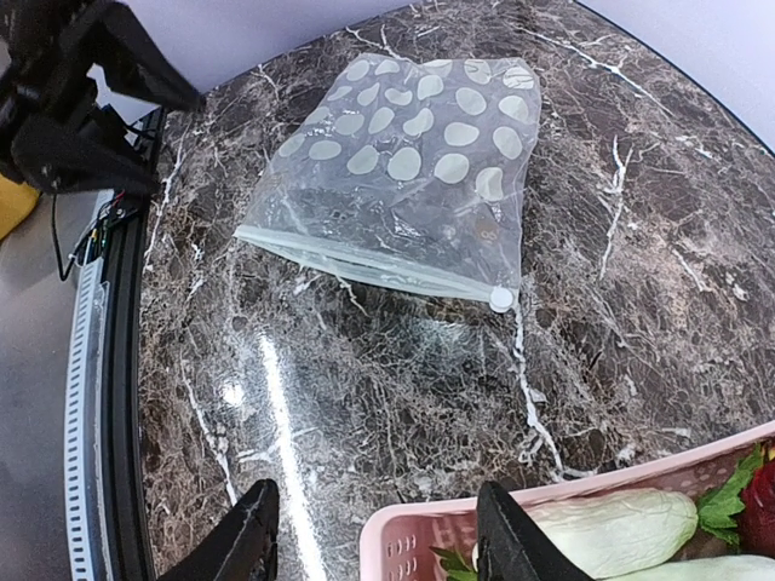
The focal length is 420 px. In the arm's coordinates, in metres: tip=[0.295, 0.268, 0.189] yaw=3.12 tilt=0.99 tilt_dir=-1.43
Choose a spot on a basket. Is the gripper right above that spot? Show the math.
Basket: at (400, 533)
Spot straight below the gripper: (429, 505)
Error right in the image ≈ -0.018 m
Error up in the image ≈ -0.014 m
Image right, in the arm's axes = (cos(yaw), sin(yaw)) = (cos(3.12), sin(3.12)) = (-1.000, 0.022)
Image up, in the arm's axes = (-sin(yaw), cos(yaw)) = (-0.022, -1.000)
Move = error right × image right + error up × image up = -0.018 × (-1.000, 0.022) + (-0.014) × (-0.022, -1.000) = (0.018, 0.014) m
Goal = tip + move = (0.295, 0.268) + (0.018, 0.014) = (0.313, 0.282) m
Length of the move = √(0.018² + 0.014²) = 0.023 m
Lined up (within 0.02 m)? 0.023 ≥ 0.02, so no
